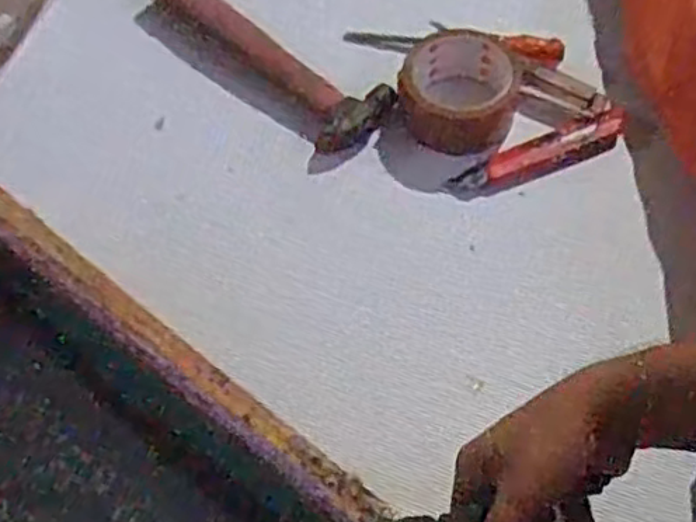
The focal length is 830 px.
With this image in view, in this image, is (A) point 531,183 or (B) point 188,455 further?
(A) point 531,183

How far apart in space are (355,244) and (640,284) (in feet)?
0.734

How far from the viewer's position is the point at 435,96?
69.6cm

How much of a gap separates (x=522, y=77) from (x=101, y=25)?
1.255 feet

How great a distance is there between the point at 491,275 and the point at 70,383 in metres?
0.320

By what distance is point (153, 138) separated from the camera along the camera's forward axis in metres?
0.711

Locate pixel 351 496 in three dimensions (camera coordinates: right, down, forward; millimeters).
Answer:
(2, 150, 526)

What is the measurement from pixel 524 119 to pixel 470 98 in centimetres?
4.8

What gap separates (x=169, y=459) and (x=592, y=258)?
0.350 metres

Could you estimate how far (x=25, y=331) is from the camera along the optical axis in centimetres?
60.1

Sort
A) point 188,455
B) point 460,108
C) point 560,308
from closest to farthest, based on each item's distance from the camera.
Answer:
point 188,455
point 560,308
point 460,108

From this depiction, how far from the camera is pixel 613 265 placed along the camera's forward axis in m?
0.639

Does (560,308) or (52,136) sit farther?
(52,136)

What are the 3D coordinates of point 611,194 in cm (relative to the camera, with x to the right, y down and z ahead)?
(21.2, -5.4, 66.4)

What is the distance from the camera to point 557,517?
496mm

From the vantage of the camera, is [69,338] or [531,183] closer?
[69,338]

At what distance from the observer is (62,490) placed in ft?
1.873

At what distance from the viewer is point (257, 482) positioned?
544 millimetres

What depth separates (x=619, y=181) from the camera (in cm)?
66.6

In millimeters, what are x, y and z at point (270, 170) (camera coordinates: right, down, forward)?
(-63, -74, 685)

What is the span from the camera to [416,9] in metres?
0.757

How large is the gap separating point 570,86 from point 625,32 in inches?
2.46

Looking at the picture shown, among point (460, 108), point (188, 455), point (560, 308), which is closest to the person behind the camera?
point (188, 455)
